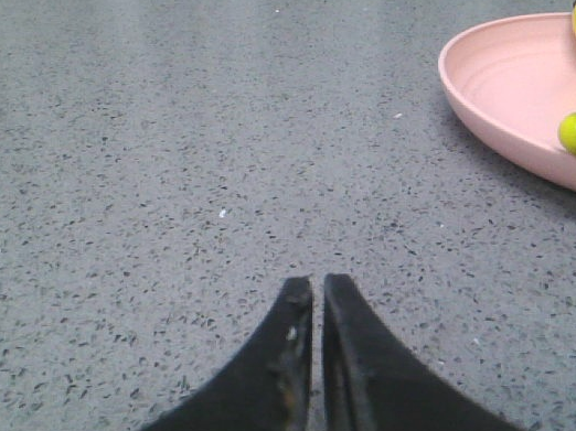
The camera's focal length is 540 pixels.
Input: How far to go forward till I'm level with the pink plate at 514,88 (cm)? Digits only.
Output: 20.7
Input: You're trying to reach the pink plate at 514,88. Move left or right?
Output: right
